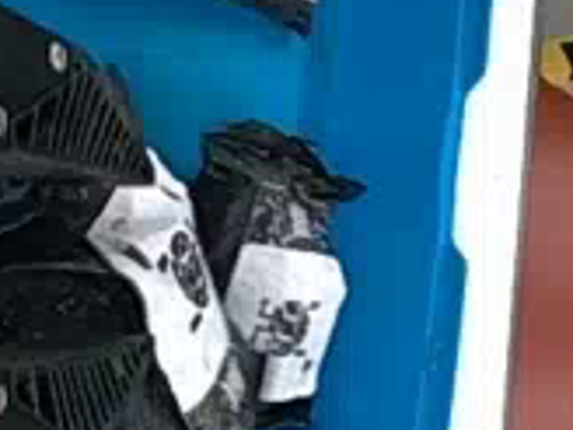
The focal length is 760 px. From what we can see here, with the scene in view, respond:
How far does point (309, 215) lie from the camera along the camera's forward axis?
12.93 inches

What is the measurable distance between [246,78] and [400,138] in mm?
75

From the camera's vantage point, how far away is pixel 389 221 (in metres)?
0.350

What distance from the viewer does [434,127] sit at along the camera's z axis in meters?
0.345

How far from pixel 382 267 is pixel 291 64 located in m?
0.108

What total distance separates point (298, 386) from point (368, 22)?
0.180 m

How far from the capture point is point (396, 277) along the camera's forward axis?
13.48 inches

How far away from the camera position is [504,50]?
0.519 metres

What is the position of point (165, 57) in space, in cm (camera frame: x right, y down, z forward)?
(-4.8, -6.5, 32.7)

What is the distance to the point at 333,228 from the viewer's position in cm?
36.6

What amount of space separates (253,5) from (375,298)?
0.460ft

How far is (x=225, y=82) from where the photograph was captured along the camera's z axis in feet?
1.141

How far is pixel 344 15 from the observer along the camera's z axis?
38.8 cm

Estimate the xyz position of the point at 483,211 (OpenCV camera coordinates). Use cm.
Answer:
(13.4, -0.2, 50.0)

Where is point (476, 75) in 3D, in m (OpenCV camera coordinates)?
(0.092, -0.067, 0.357)

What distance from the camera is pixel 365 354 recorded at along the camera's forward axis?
345 mm
